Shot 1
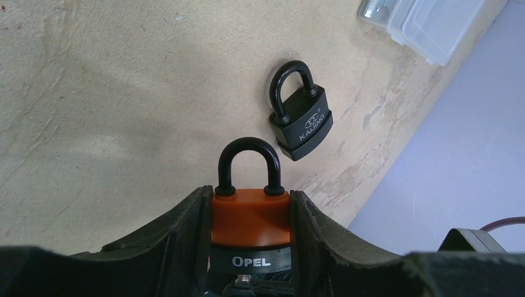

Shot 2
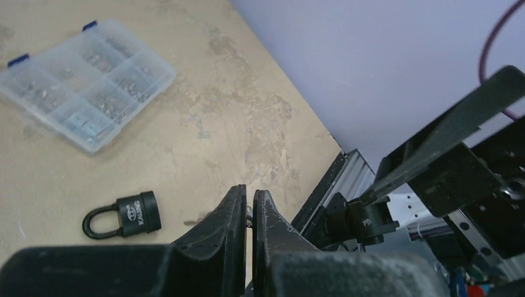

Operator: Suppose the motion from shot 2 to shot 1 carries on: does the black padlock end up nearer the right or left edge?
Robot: right
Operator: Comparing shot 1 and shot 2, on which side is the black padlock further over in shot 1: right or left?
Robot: right
